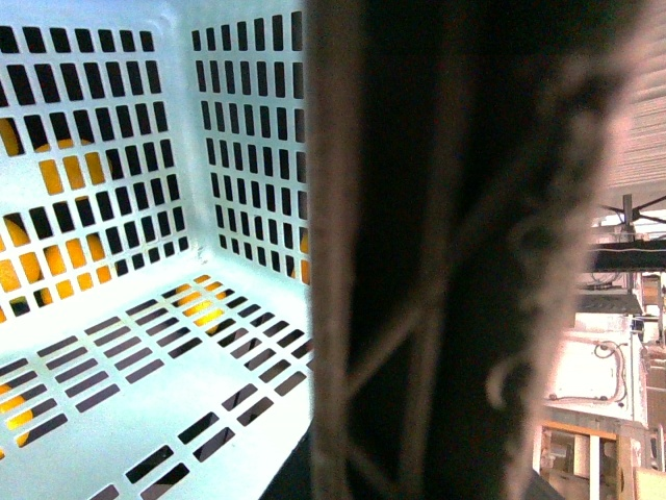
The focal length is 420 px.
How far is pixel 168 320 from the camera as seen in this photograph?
31.9 centimetres

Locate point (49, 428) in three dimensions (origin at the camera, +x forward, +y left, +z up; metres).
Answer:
(0.237, 0.163, -0.099)

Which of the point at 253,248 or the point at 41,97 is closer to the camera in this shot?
the point at 41,97

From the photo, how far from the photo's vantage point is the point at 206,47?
0.865 ft

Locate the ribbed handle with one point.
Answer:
(416,261)

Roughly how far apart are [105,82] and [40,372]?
0.18 meters

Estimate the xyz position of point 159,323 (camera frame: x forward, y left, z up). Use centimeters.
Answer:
(31.0, 13.0, -5.0)

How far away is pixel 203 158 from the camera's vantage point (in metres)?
0.31

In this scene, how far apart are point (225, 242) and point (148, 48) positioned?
0.512 feet

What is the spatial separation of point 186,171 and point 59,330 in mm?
139

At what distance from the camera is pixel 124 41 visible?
249 mm

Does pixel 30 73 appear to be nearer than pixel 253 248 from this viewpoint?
Yes

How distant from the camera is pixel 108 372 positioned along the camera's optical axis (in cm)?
25.6

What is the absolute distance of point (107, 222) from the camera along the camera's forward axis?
28.1cm

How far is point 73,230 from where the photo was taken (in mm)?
271

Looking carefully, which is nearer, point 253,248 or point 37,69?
point 37,69

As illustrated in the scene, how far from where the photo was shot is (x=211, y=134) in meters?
0.29

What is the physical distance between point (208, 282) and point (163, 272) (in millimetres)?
34
